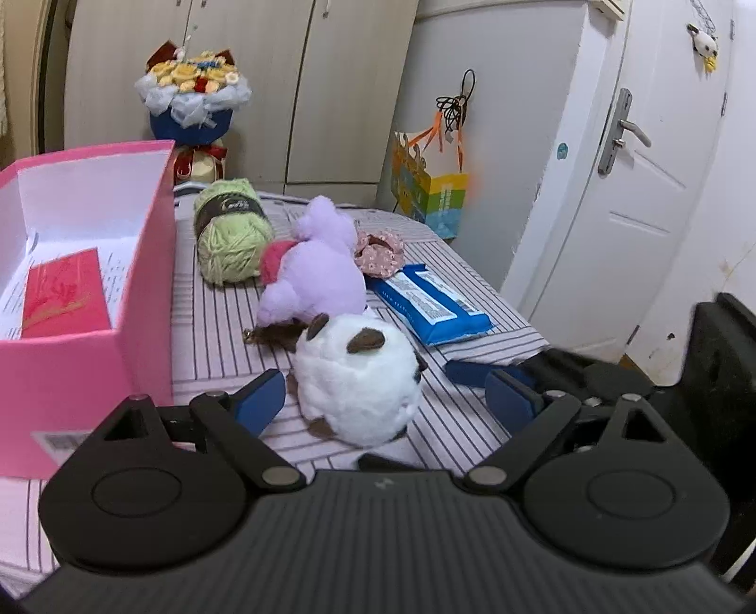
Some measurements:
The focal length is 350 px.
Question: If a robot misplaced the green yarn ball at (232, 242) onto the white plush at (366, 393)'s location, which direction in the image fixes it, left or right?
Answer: left

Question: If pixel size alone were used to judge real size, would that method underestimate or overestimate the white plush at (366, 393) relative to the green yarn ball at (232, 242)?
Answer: overestimate

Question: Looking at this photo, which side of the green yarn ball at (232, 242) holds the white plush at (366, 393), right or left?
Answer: right

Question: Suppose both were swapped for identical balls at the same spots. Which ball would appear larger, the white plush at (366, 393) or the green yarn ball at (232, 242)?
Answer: the white plush

